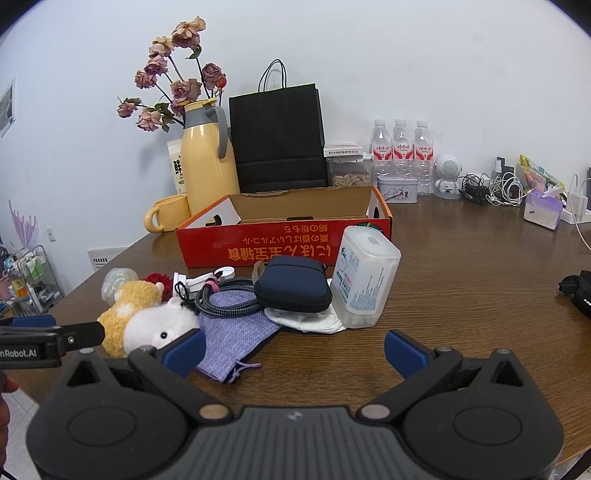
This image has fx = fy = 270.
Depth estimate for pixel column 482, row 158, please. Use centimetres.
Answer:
Maybe 67.9 cm.
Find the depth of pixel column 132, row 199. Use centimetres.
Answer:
97.2 cm from the camera.
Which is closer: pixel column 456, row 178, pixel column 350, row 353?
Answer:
The nearer one is pixel column 350, row 353.
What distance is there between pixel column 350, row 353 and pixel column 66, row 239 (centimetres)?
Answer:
It's about 166.2 cm.
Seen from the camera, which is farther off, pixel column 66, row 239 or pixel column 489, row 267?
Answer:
Pixel column 66, row 239 sits farther back.
